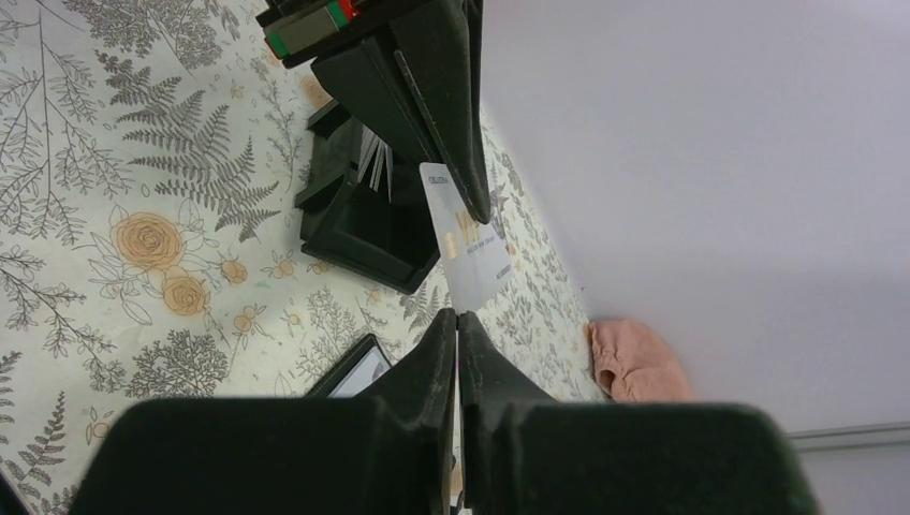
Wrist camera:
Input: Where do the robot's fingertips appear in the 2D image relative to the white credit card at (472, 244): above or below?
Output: below
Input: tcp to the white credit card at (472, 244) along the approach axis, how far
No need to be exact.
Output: ~4cm
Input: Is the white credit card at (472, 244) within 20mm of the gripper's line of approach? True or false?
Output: true
